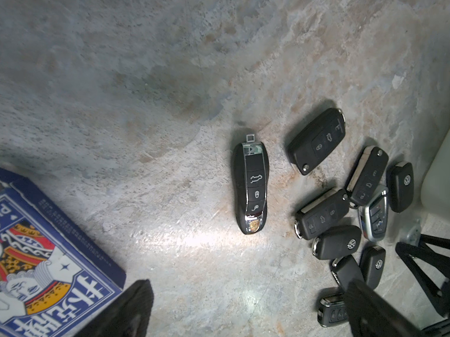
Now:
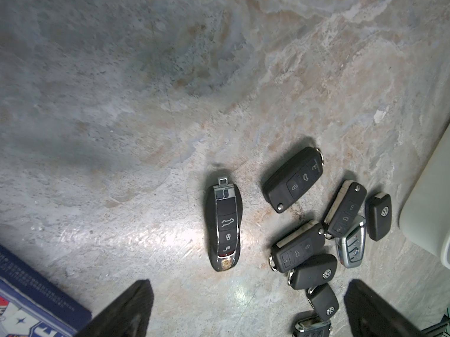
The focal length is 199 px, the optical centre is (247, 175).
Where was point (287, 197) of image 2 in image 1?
[312, 158]
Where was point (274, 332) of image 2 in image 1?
[299, 308]
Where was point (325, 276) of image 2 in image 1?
[350, 246]
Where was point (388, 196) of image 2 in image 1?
[409, 164]
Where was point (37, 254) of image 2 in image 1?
[77, 206]
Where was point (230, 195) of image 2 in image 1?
[258, 151]
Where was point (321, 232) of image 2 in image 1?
[345, 198]
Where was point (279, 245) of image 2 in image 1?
[303, 211]
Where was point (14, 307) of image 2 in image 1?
[59, 251]
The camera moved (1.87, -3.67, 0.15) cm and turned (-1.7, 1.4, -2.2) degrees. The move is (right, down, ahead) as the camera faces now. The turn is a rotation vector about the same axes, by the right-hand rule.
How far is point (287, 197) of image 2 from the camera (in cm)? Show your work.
In image 1: (312, 158)
Lens distortion: small
Without the rotation = (312, 158) rotated by (1.7, -1.4, 2.2) degrees = (308, 155)
Parallax in y = 155 - 197 = -42 px
Pixels from centre = 155 - 175 = -20 px
Depth = (focal length × move down - pixels from centre × move ahead) / parallax = (199 × (-3.67) - (-20) × 0.15) / (-42) = (-730.33 - (-3)) / (-42) = -727.33 / (-42) = 17.3 cm
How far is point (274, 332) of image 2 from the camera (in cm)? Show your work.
In image 1: (299, 308)
Lens distortion: small, but non-square pixels can throw off triangulation
Estimated depth ≈ 25.3 cm
